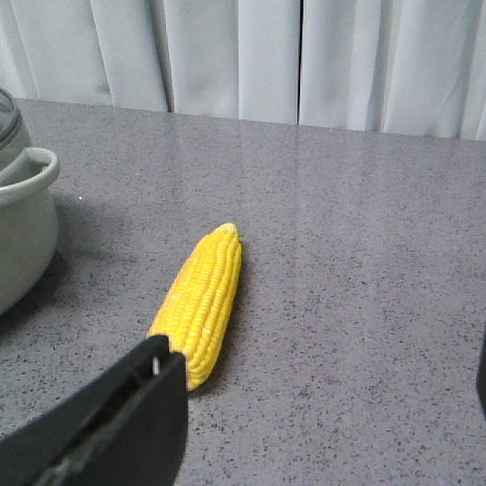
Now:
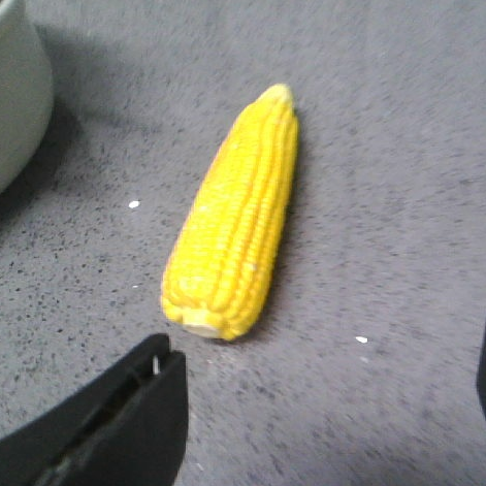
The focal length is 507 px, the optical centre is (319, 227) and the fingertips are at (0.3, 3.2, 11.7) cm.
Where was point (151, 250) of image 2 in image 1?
[129, 340]
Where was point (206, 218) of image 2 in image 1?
[176, 302]
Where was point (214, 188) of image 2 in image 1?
[181, 284]
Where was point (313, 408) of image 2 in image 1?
[253, 434]
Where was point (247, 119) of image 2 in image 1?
[205, 242]
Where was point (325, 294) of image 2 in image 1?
[262, 360]
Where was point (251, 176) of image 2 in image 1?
[209, 275]
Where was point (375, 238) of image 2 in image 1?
[299, 322]
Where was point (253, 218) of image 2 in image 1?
[210, 301]
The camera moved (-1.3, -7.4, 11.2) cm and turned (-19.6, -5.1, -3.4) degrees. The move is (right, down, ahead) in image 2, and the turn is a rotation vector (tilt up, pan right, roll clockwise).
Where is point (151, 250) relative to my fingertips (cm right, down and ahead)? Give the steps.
Match in image 1: (129, 340)
Lens distortion: small
Without the rotation = (129, 340) rotated by (19.6, 5.1, 3.4) degrees = (180, 154)
Parallax in y = 154 - 250 = -96 px
Pixels from centre = 154 - 227 = -73 px
Depth = (focal length * move down - pixels from centre * move ahead) / parallax = (507 * (-7.4) - (-73) * 11.2) / (-96) = (-3751.8 - (-817.6)) / (-96) = -2934.2 / (-96) = 30.6 cm
Right of the camera = (x - centre x) * depth / focal length = (151 - 319) * 30.6 / 507 = -10.1 cm
Down from the camera = (y - centre y) * depth / focal length = (250 - 227) * 30.6 / 507 = 1.4 cm
From the fingertips = (right, down, depth) - fingertips = (-10.1, 1.4, 30.6) - (0.3, 3.2, 11.7) = (-10.4, -1.8, 18.9) cm
Between the fingers? no
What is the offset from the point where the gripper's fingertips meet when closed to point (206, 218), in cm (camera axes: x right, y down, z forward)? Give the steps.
Match in image 1: (176, 302)
Lens distortion: small
Without the rotation = (176, 302) rotated by (19.6, 5.1, 3.4) degrees = (224, 120)
Parallax in y = 120 - 218 = -98 px
Pixels from centre = 120 - 227 = -107 px
Depth = (focal length * move down - pixels from centre * move ahead) / parallax = (507 * (-7.4) - (-107) * 11.2) / (-98) = (-3751.8 - (-1198.4)) / (-98) = -2553.4 / (-98) = 26.1 cm
Right of the camera = (x - centre x) * depth / focal length = (206 - 319) * 26.1 / 507 = -5.8 cm
Down from the camera = (y - centre y) * depth / focal length = (218 - 227) * 26.1 / 507 = -0.5 cm
From the fingertips = (right, down, depth) - fingertips = (-5.8, -0.5, 26.1) - (0.3, 3.2, 11.7) = (-6.1, -3.7, 14.4) cm
Between the fingers? no
